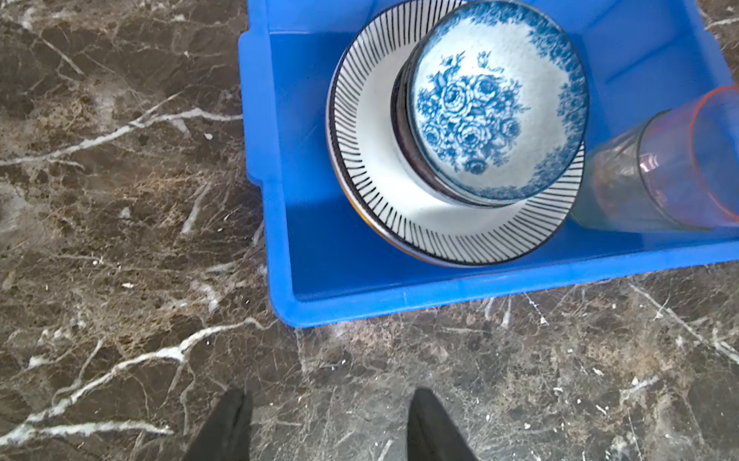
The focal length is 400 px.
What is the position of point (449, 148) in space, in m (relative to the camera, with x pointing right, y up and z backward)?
(0.055, 0.055, -0.284)

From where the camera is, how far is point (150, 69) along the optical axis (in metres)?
0.300

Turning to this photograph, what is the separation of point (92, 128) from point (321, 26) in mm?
204

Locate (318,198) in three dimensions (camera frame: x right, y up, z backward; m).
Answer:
(-0.043, 0.025, -0.319)

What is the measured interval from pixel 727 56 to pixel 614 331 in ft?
1.149

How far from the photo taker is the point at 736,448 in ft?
1.297

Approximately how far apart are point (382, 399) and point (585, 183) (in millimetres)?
232

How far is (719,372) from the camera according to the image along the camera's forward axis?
1.328 ft

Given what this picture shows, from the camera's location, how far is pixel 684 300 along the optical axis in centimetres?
40.9

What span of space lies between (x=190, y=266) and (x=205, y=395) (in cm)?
8.5

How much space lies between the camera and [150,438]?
266mm

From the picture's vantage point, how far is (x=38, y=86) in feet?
0.898

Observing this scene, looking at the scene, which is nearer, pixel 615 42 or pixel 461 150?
pixel 461 150

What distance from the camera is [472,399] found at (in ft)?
1.099

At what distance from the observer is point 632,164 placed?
300 millimetres

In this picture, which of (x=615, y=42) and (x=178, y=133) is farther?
(x=615, y=42)

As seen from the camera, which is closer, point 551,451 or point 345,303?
point 345,303

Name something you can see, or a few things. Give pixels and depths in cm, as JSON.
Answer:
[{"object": "blue plastic bin", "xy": [257, 127], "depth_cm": 22.0}, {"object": "pink tumbler", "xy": [686, 164], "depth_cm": 26.6}, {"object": "striped-rim plate", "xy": [373, 176], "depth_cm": 29.7}, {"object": "blue floral bowl", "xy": [496, 104], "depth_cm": 29.1}]
